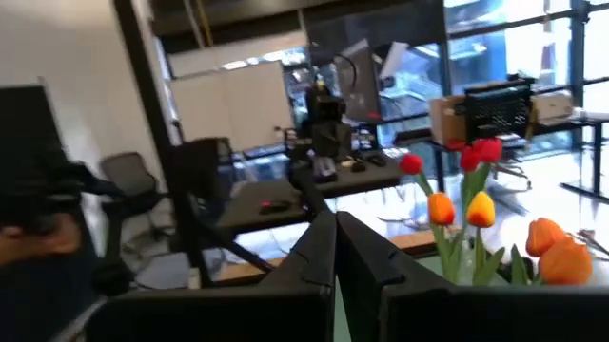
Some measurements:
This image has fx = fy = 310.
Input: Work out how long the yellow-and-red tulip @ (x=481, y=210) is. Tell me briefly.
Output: 4.7 cm end to end.
